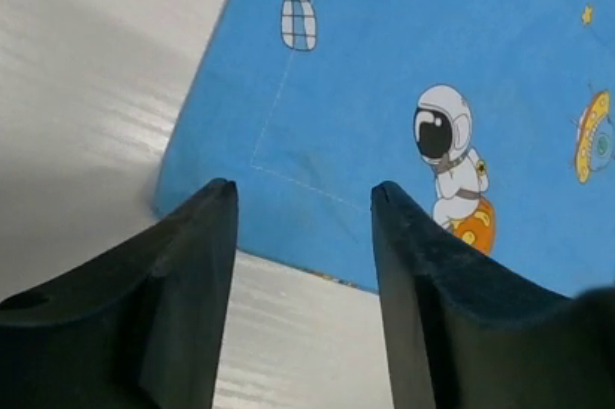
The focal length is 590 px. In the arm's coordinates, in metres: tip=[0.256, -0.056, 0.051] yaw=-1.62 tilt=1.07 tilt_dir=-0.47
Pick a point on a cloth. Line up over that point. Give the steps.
Cloth: pixel (506, 6)
Where the gripper would land: (226, 183)
Offset right in the image: about 0.142 m
Offset up in the image: about 0.076 m
Image right, in the arm's axes = (cos(yaw), sin(yaw)) = (cos(-1.62), sin(-1.62)) = (-0.049, -0.999)
Image up, in the arm's axes = (-sin(yaw), cos(yaw)) = (0.999, -0.049)
Move = offset right * image right + offset up * image up = 0.142 * (-0.049, -0.999) + 0.076 * (0.999, -0.049) = (0.069, -0.146) m
Goal = tip + move = (0.256, -0.056) + (0.069, -0.146) = (0.325, -0.202) m
Distance to move = sqrt(0.069^2 + (-0.146)^2) = 0.161 m
Lined up already (within 0.02 m)? 0.161 >= 0.02, so no
